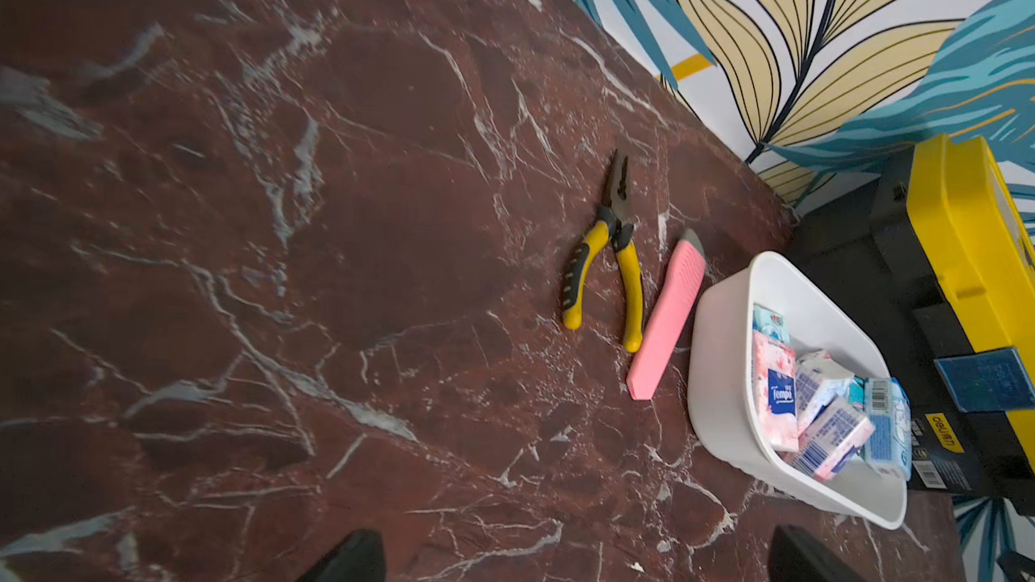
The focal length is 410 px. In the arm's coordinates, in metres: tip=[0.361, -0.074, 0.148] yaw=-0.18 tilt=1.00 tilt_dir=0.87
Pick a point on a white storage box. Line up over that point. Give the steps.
White storage box: at (863, 492)
Spot straight below the gripper: (404, 508)
Gap right in the image ~ 0.353 m
Gap up in the image ~ 0.000 m
Image right, in the arm's axes = (cos(yaw), sin(yaw)) = (cos(-0.18), sin(-0.18)) = (0.984, -0.179)
Image up, in the arm's axes = (-sin(yaw), cos(yaw)) = (0.179, 0.984)
Move = gap right * image right + gap up * image up = 0.353 * (0.984, -0.179) + 0.000 * (0.179, 0.984) = (0.347, -0.063) m
Target = tip + move = (0.361, -0.074) + (0.347, -0.063) = (0.708, -0.137) m
Length of the move = sqrt(0.347**2 + (-0.063)**2) = 0.353 m
Lined up before the move (within 0.02 m)? 0.353 >= 0.02, so no
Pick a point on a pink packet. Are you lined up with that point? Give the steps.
Pink packet: at (773, 358)
Spot straight below the gripper: (404, 508)
Gap right in the image ~ 0.231 m
Gap up in the image ~ 0.090 m
Image right, in the arm's axes = (cos(yaw), sin(yaw)) = (cos(-0.18), sin(-0.18)) = (0.984, -0.179)
Image up, in the arm's axes = (-sin(yaw), cos(yaw)) = (0.179, 0.984)
Move = gap right * image right + gap up * image up = 0.231 * (0.984, -0.179) + 0.090 * (0.179, 0.984) = (0.243, 0.047) m
Target = tip + move = (0.361, -0.074) + (0.243, 0.047) = (0.604, -0.027) m
Length of the move = sqrt(0.243**2 + 0.047**2) = 0.248 m
Lined up (within 0.02 m)? 0.248 >= 0.02, so no
